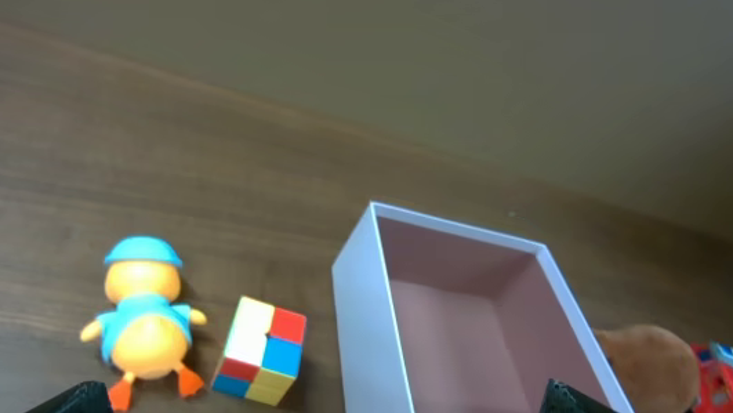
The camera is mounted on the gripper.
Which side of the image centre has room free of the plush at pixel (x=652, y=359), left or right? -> left
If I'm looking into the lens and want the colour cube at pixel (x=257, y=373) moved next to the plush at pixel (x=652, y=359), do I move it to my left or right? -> left
